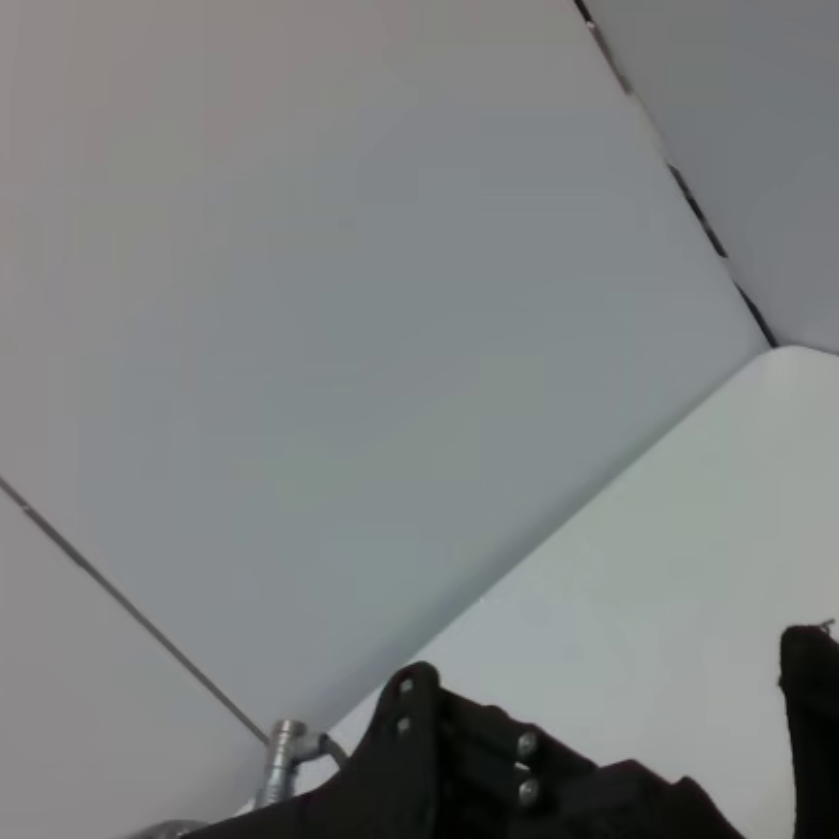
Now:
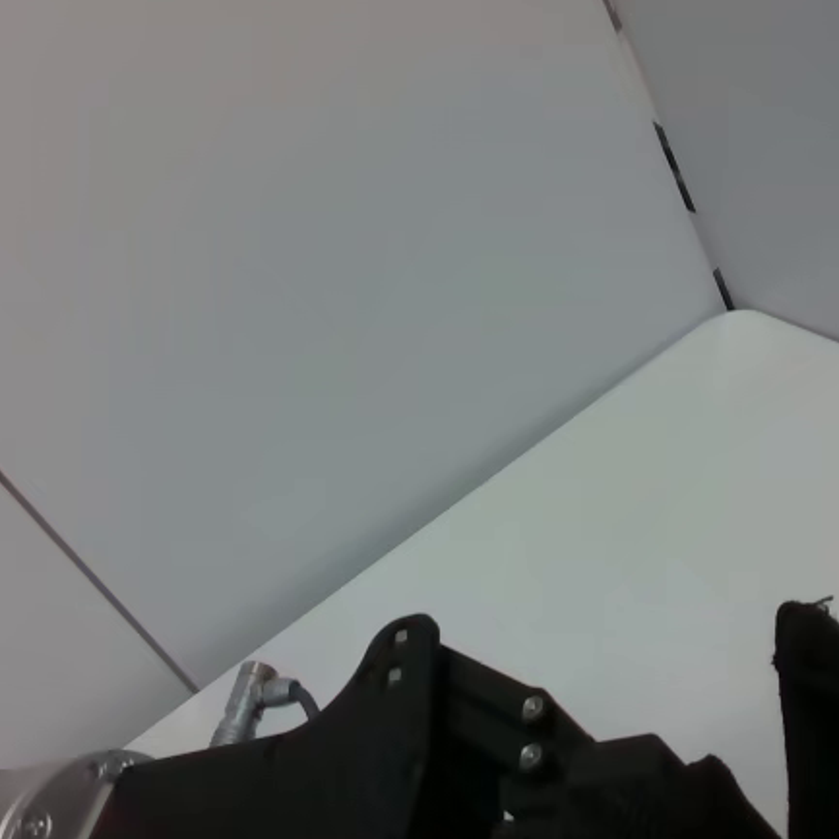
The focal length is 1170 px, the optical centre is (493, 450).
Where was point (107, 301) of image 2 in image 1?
[171, 394]
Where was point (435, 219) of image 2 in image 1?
[474, 288]
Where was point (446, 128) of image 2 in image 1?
[477, 201]
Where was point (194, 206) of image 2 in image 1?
[245, 297]
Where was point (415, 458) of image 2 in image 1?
[477, 519]
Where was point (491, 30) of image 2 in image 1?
[511, 104]
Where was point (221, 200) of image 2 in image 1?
[270, 289]
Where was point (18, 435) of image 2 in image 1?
[98, 527]
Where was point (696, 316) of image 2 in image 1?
[740, 356]
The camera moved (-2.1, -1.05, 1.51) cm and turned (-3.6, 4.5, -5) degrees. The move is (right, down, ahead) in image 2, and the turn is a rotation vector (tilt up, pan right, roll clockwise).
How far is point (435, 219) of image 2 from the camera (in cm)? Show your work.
In image 1: (474, 288)
Lens distortion: small
Corrected for the turn = (474, 288) rotated by (3.6, -4.5, 5) degrees = (399, 206)
Disparity in x = 399 − 435 = -36 px
Pixels from centre = 399 − 493 = -94 px
Depth = (focal length × move right − pixels from centre × move ahead) ÷ disparity = (1170 × (-2.1) − (-94) × 1.51) ÷ (-36) = (-2457 − (-141.94)) ÷ (-36) = -2315.06 ÷ (-36) = 64.3 cm
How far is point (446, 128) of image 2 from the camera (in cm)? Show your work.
In image 1: (477, 201)
Lens distortion: small
Corrected for the turn = (477, 201) rotated by (3.6, -4.5, 5) degrees = (409, 118)
Disparity in x = 409 − 446 = -37 px
Pixels from centre = 409 − 493 = -84 px
Depth = (focal length × move right − pixels from centre × move ahead) ÷ disparity = (1170 × (-2.1) − (-84) × 1.51) ÷ (-37) = (-2457 − (-126.84)) ÷ (-37) = -2330.16 ÷ (-37) = 63.0 cm
